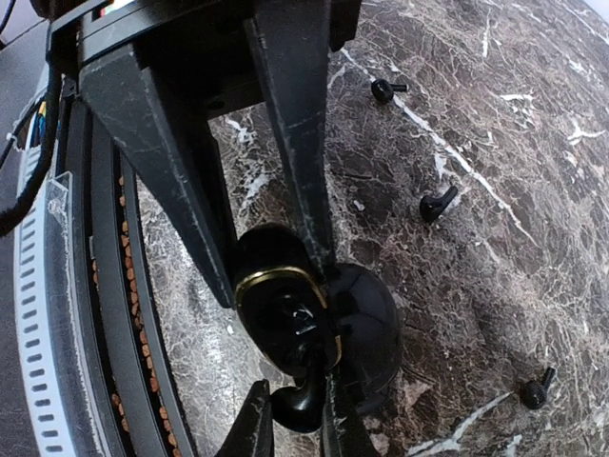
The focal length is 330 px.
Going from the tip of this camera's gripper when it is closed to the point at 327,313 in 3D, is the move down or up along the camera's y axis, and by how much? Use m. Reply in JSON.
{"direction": "up", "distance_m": 0.030}

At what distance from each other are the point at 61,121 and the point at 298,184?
0.30 m

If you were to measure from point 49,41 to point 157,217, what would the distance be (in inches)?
5.61

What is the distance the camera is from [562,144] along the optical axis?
20.4 centimetres

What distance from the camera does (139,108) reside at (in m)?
0.07

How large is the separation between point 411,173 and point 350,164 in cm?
4.1

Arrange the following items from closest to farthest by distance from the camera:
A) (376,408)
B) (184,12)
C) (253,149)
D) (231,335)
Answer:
(184,12) → (376,408) → (231,335) → (253,149)

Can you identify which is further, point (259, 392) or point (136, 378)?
point (136, 378)

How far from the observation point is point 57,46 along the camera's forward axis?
0.07 metres

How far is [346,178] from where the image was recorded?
0.664ft

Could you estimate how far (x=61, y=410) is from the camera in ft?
0.50

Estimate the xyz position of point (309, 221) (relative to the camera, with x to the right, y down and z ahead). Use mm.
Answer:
(4, -2, 81)

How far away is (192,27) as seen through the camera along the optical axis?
0.07 meters

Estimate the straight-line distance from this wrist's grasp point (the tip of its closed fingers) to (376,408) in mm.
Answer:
82

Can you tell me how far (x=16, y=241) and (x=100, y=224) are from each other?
0.09 m

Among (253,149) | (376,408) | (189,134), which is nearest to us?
(189,134)

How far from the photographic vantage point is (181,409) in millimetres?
157

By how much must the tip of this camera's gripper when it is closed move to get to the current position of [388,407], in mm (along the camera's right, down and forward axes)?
(49, 43, 58)

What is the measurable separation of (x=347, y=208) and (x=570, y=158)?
20.1 cm

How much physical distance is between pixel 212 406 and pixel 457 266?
6.36 inches

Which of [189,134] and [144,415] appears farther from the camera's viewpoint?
[144,415]

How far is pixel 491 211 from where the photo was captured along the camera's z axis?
187mm

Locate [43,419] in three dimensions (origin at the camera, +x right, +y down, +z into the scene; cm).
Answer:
(-17.3, 13.1, 15.1)

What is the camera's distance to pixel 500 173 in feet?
0.65

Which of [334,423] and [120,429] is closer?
[334,423]

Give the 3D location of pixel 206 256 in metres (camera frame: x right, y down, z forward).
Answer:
(-0.023, 0.007, 0.083)

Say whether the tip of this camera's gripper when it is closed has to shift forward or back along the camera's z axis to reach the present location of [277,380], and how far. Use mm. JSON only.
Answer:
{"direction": "forward", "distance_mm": 67}
